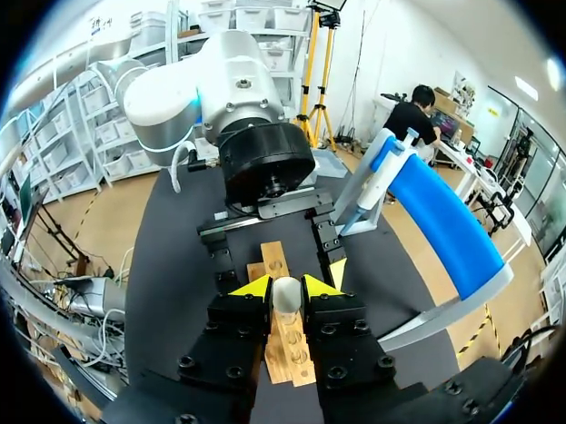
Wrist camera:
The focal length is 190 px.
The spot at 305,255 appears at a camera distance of 413 millimeters.
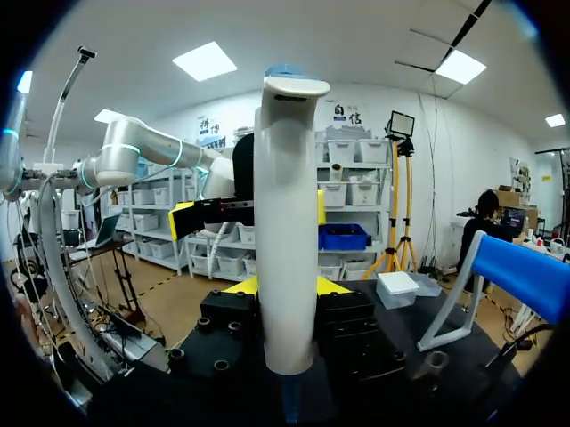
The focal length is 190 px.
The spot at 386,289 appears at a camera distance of 455 millimeters.
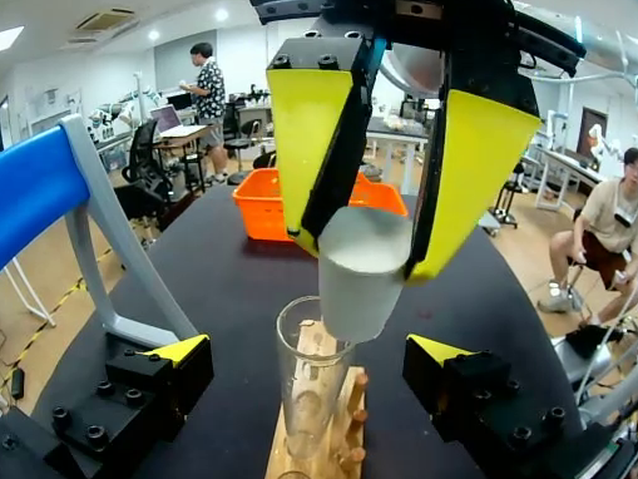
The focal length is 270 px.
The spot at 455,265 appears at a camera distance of 420 millimeters.
